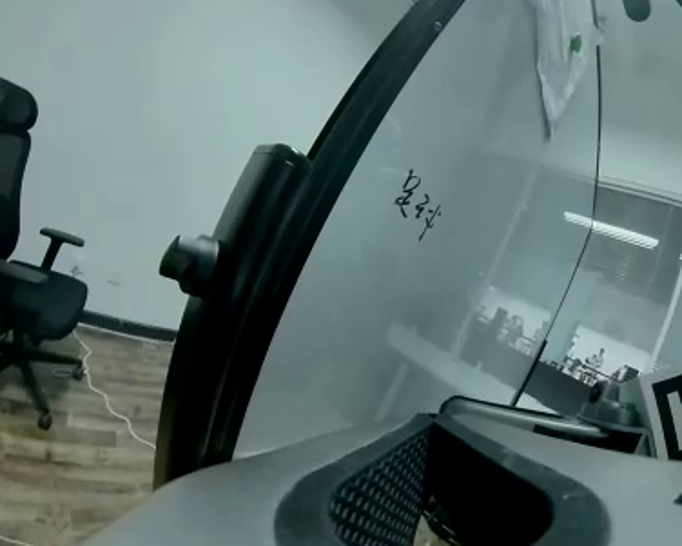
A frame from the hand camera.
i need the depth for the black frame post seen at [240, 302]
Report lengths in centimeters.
The camera is 11.8 cm from the black frame post seen at [240, 302].

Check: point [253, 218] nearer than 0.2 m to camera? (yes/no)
Yes

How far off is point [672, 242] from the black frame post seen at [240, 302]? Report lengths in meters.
Roughly 2.150 m.

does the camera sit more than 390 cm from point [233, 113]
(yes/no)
No

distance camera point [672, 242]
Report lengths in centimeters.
I'd say 87.5 cm.

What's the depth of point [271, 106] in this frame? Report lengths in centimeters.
183.2 cm from the camera.

